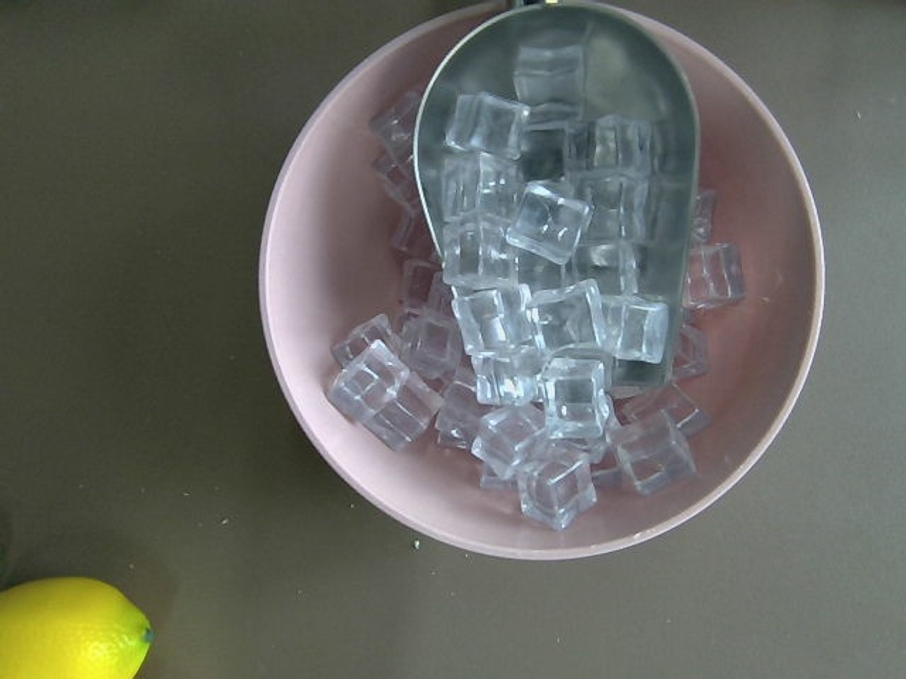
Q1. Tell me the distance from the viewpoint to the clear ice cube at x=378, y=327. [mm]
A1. 281

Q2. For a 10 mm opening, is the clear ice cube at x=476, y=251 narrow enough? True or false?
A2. false

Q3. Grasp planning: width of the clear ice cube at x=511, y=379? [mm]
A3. 24

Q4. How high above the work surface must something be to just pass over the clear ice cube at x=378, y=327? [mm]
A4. 60

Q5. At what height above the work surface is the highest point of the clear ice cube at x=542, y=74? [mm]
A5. 94

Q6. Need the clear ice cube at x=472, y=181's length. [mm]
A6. 30

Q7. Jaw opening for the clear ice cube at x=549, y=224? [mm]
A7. 24

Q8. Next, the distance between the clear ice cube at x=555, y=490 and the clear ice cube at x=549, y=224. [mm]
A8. 99

